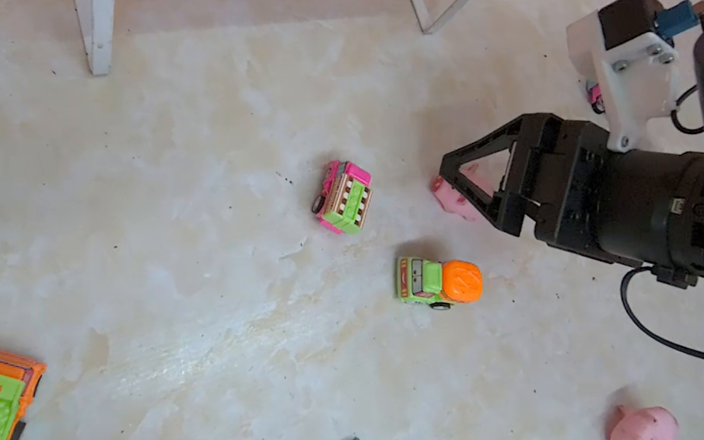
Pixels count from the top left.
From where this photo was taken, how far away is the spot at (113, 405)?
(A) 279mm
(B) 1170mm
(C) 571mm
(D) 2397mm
(A) 279mm
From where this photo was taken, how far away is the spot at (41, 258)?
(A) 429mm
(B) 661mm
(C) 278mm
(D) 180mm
(C) 278mm
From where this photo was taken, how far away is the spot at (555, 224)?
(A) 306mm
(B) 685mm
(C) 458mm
(A) 306mm
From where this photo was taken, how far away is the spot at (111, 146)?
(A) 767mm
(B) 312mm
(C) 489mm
(B) 312mm
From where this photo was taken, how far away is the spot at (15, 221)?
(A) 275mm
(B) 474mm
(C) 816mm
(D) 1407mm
(A) 275mm
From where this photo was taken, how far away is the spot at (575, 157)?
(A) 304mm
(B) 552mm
(A) 304mm
